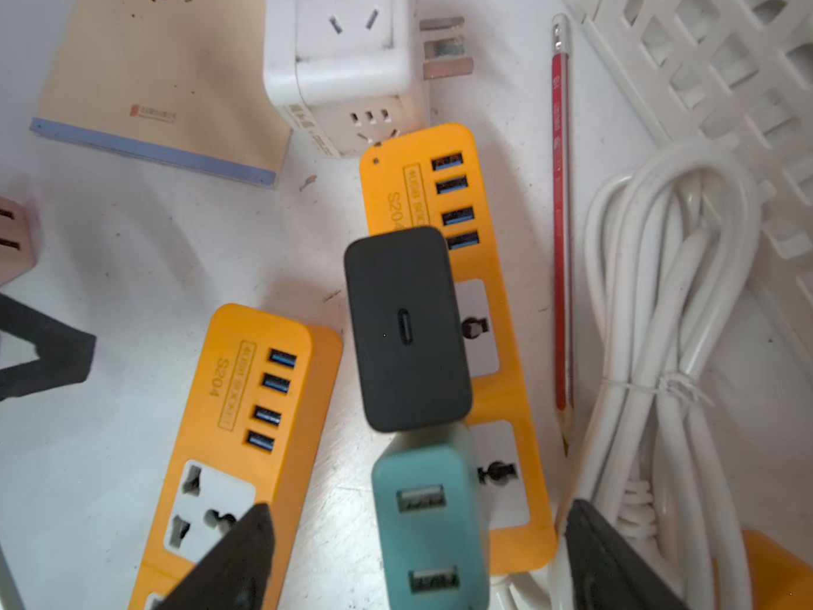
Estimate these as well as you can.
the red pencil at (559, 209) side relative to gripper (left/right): right
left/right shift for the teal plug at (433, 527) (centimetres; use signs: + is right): 0.2
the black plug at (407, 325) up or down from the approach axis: up
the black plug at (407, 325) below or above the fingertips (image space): above
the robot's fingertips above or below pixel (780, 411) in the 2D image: below
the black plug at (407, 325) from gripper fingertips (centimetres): 4.5
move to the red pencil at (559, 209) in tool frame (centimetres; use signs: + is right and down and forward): (6.0, -4.2, 11.4)
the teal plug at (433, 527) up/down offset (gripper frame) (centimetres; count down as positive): 0.5
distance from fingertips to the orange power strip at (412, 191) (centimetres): 11.2
